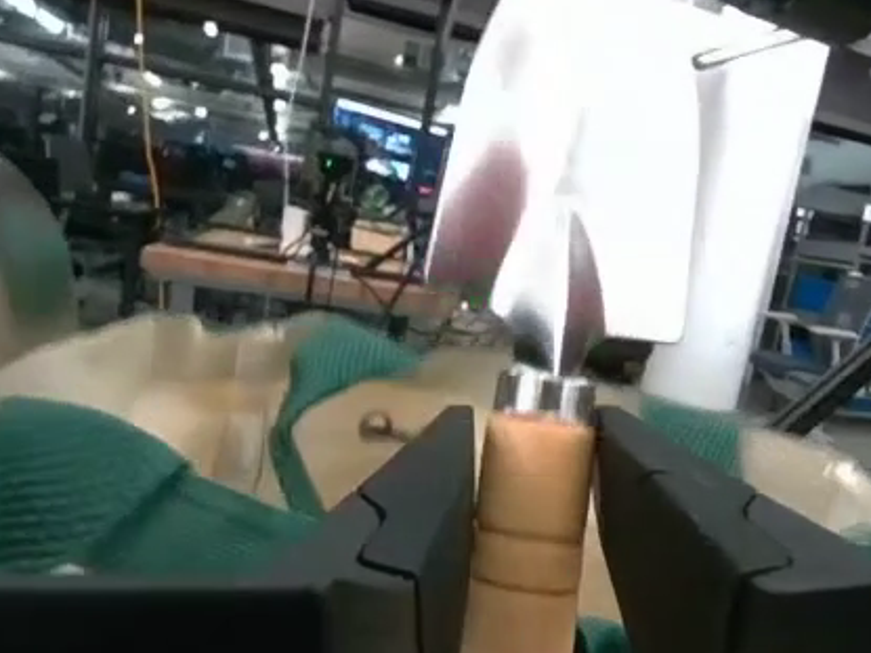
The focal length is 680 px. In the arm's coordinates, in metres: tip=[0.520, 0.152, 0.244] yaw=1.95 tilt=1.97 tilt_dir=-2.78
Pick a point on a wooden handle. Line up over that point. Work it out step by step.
Wooden handle: at (538, 446)
Spot straight below the gripper: (536, 441)
Error right in the picture ≈ -0.001 m
Error up in the picture ≈ -0.014 m
Picture right, in the arm's axes = (cos(yaw), sin(yaw)) = (cos(1.95), sin(1.95)) = (-0.370, 0.929)
Picture up, in the arm's axes = (-sin(yaw), cos(yaw)) = (-0.929, -0.370)
Move = error right · picture right + error up · picture up = -0.001 · (-0.370, 0.929) + (-0.014) · (-0.929, -0.370) = (0.013, 0.004) m
New position = tip + move = (0.520, 0.152) + (0.013, 0.004) = (0.533, 0.156) m
Length of the move = √(0.013² + 0.004²) = 0.014 m
Lined up before moving (within 0.02 m)? 0.014 < 0.02, so yes
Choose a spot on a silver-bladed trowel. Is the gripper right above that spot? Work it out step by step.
Silver-bladed trowel: at (561, 242)
Spot straight below the gripper: (536, 441)
Error right in the picture ≈ 0.003 m
Error up in the picture ≈ -0.008 m, ignoring height (the point only appears above the landing spot because of the viewpoint)
Picture right, in the arm's axes = (cos(yaw), sin(yaw)) = (cos(1.95), sin(1.95)) = (-0.370, 0.929)
Picture up, in the arm's axes = (-sin(yaw), cos(yaw)) = (-0.929, -0.370)
Move = error right · picture right + error up · picture up = 0.003 · (-0.370, 0.929) + (-0.008) · (-0.929, -0.370) = (0.006, 0.006) m
New position = tip + move = (0.520, 0.152) + (0.006, 0.006) = (0.526, 0.158) m
Length of the move = √(0.006² + 0.006²) = 0.008 m
Lined up (within 0.02 m)? 0.008 < 0.02, so yes
